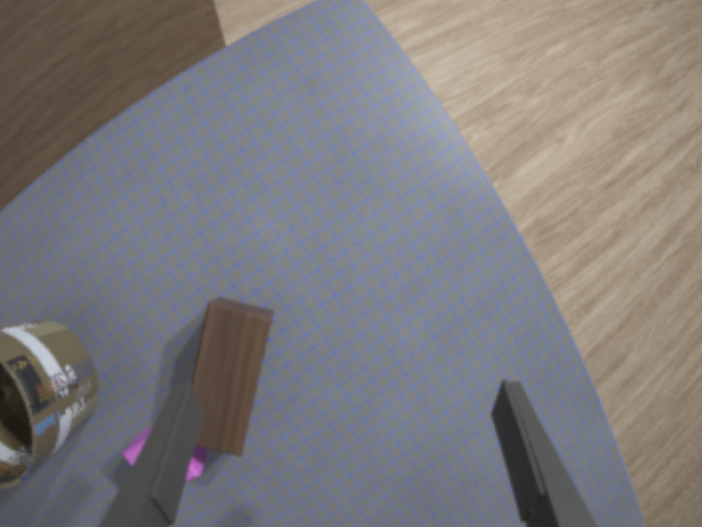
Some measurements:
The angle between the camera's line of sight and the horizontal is 82°.
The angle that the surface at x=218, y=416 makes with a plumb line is 90°.
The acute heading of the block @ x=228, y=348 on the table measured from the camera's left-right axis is 76°.
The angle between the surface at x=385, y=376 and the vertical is 90°.
